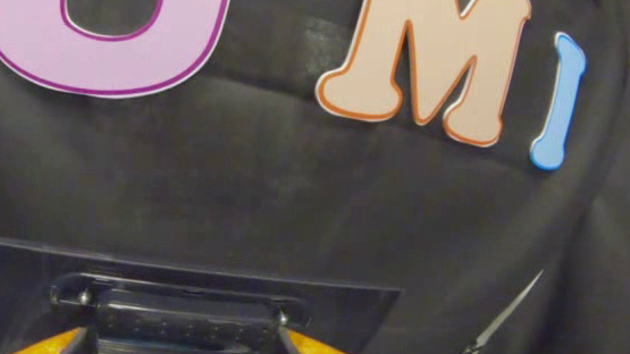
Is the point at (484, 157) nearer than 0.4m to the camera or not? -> no
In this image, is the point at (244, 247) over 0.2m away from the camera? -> yes
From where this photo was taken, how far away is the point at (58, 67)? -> approximately 0.310m
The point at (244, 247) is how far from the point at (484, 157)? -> approximately 0.414m
